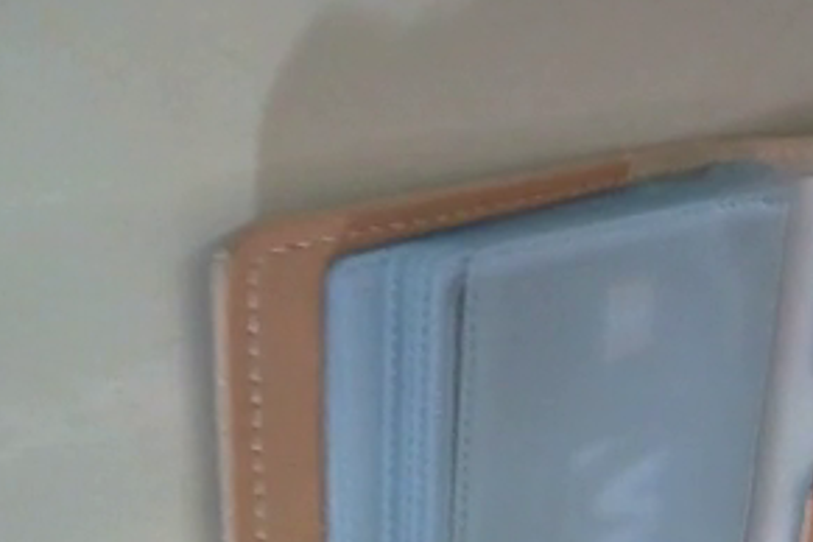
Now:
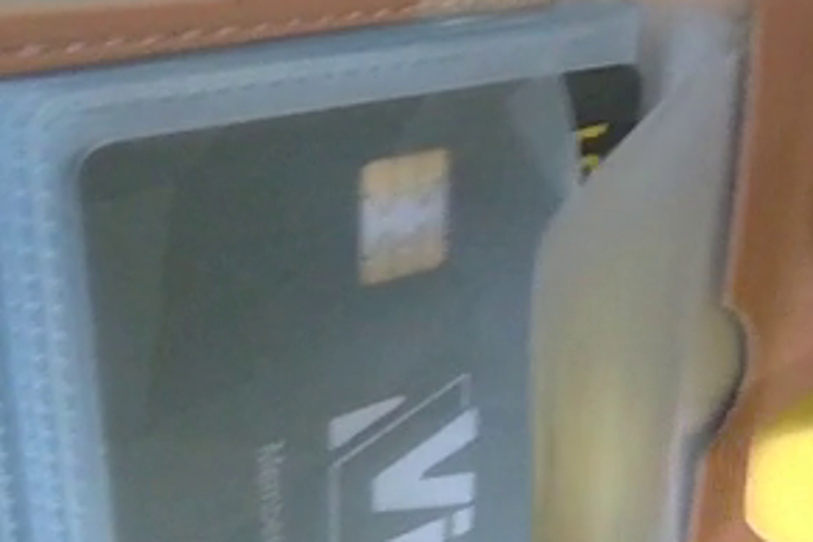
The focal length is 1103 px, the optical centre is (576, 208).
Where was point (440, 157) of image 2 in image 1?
[650, 279]
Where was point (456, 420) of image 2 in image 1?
[649, 457]
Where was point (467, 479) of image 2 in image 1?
[654, 498]
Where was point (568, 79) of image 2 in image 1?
[729, 226]
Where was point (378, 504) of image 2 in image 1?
[598, 512]
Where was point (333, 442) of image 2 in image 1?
[575, 468]
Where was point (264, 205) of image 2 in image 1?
[548, 314]
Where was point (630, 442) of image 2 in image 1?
[755, 480]
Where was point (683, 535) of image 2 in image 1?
out of view
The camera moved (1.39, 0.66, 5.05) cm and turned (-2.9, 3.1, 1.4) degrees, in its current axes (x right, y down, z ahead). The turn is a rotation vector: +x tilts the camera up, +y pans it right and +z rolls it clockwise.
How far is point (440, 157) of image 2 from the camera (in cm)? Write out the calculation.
In image 1: (650, 279)
Lens distortion: small
Corrected for the turn = (650, 279) rotated by (2.9, -3.1, -1.4) degrees = (591, 222)
Parallax in x = 591 - 440 = 151 px
Pixels from centre = 591 - 576 = 15 px
Depth = (focal length * move right - pixels from centre * move ahead) / parallax = (1103 * 1.39 - 15 * 5.05) / 151 = (1533.17 - 75.75) / 151 = 1457.42 / 151 = 9.7 cm
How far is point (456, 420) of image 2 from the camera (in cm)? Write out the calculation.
In image 1: (649, 457)
Lens distortion: small
Corrected for the turn = (649, 457) rotated by (2.9, -3.1, -1.4) degrees = (594, 397)
Parallax in x = 594 - 456 = 138 px
Pixels from centre = 594 - 576 = 18 px
Depth = (focal length * move right - pixels from centre * move ahead) / parallax = (1103 * 1.39 - 18 * 5.05) / 138 = (1533.17 - 90.9) / 138 = 1442.27 / 138 = 10.5 cm
